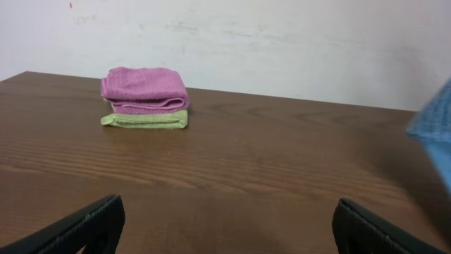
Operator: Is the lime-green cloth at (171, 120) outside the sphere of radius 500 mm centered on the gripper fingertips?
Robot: Nope
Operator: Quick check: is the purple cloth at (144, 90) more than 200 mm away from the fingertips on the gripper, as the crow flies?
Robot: Yep
